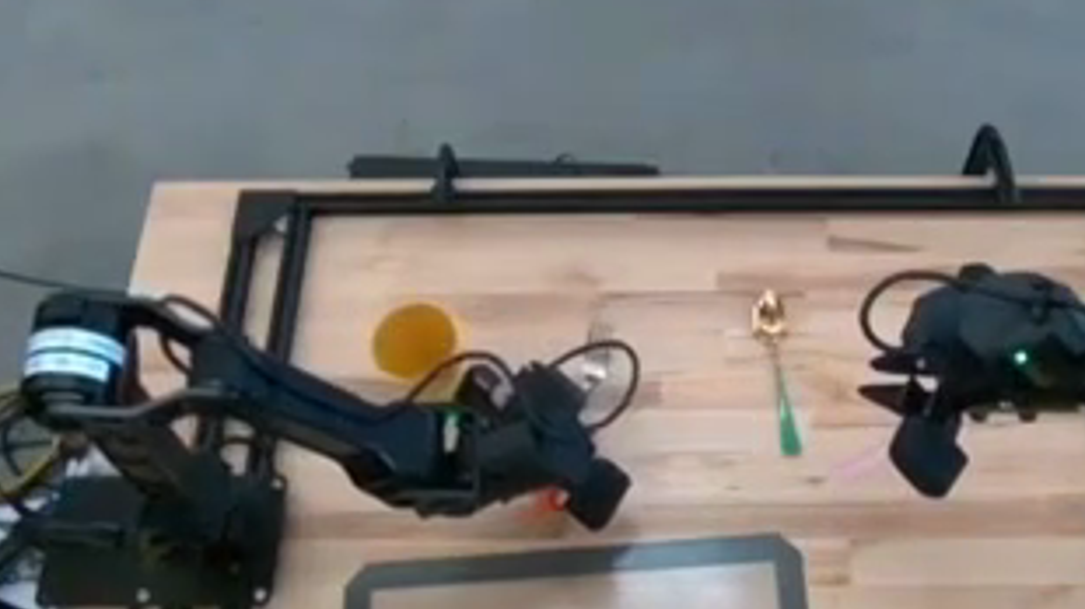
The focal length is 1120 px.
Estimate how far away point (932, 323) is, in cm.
79.9
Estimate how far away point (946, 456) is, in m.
0.829
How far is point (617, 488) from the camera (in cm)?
93.4
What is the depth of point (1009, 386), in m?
0.808
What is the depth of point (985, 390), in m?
0.823
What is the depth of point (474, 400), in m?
0.990
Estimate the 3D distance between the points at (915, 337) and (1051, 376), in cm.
10.2
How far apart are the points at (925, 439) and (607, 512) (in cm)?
28.5
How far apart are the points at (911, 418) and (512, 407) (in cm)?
32.9
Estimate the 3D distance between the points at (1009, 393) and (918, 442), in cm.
7.5
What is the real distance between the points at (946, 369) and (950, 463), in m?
0.084
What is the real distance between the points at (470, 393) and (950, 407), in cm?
41.8
